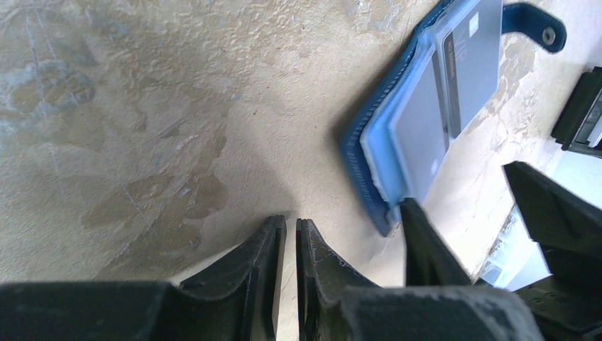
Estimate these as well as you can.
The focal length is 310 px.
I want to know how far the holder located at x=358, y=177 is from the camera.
Depth: 15.9 cm.
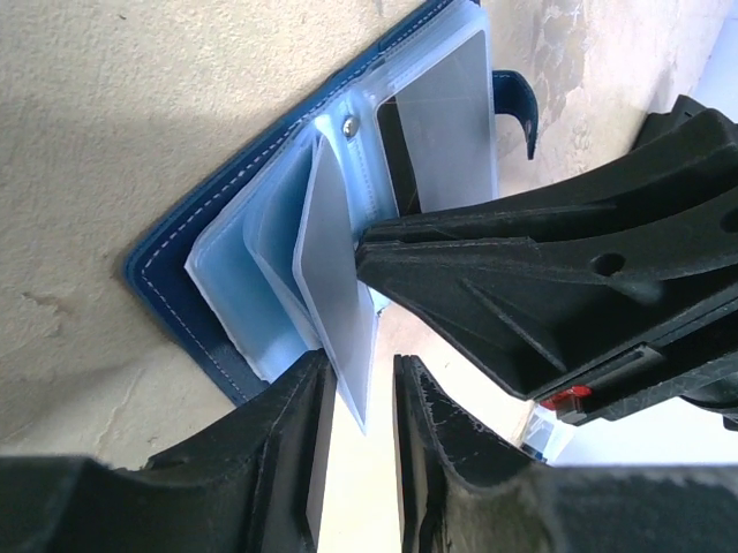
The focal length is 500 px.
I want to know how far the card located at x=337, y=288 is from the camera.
Depth: 15.1 cm.
